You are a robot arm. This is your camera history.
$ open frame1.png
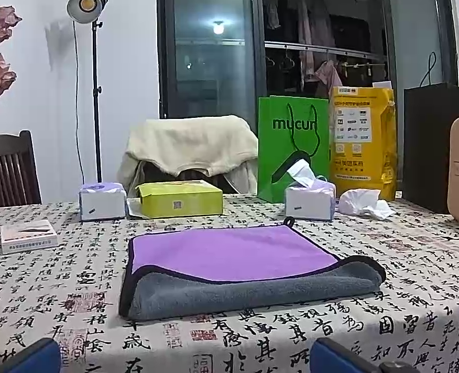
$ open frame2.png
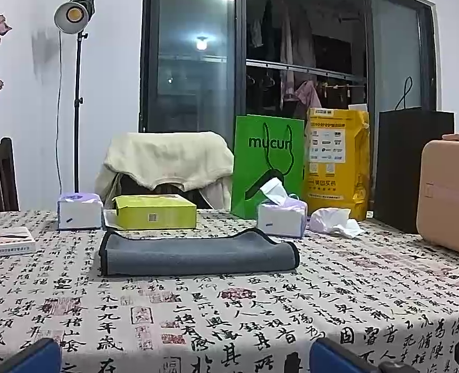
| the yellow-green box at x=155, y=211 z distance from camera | 82.6 cm |
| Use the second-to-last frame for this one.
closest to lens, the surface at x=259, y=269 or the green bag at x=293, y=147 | The surface at x=259, y=269 |
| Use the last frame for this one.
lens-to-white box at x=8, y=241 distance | 58.1 cm |
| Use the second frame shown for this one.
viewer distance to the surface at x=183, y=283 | 50.5 cm |
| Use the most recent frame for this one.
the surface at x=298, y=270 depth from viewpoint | 58.8 cm |
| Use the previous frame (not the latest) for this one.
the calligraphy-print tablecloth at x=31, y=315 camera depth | 34.5 cm |
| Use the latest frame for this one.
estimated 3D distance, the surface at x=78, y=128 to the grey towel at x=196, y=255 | 186.8 cm |
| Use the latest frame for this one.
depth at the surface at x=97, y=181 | 173.6 cm |
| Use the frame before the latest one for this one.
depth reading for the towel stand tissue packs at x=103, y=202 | 78.3 cm |
